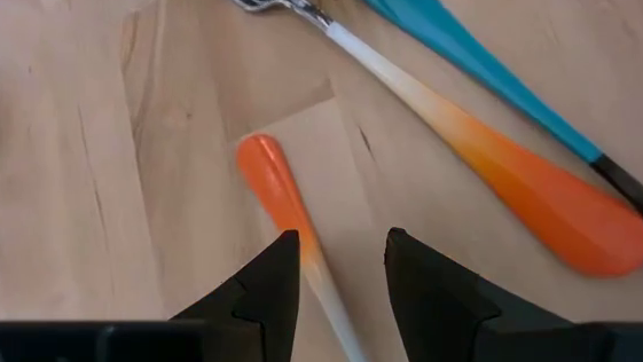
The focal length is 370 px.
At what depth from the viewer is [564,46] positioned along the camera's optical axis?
109 millimetres

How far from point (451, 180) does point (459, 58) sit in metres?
0.038

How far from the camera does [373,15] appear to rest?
5.11 inches

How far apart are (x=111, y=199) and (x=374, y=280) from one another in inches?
4.71

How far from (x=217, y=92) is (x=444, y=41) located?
8.7 centimetres

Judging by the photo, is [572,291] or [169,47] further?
[169,47]

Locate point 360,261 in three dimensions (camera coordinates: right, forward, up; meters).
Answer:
(0.013, 0.122, -0.026)

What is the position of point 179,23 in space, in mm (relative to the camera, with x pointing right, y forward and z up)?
(-62, 159, 69)

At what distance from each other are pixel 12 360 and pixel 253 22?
137mm

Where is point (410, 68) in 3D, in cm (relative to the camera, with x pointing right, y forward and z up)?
(2.9, 12.3, 3.7)

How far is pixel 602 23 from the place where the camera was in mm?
106

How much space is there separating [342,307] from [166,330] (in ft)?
0.310

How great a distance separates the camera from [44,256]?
0.172 metres

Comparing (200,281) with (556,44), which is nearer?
(556,44)

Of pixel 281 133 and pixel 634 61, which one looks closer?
pixel 634 61

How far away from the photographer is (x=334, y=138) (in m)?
0.130

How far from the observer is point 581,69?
0.351ft

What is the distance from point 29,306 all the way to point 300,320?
0.140 metres

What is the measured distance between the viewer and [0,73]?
0.199m

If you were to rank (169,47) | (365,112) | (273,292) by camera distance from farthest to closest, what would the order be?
(169,47) > (365,112) > (273,292)

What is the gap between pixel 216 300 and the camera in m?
0.064

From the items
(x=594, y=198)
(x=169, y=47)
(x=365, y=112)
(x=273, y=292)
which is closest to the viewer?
(x=273, y=292)

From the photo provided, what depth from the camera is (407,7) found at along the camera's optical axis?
124 millimetres
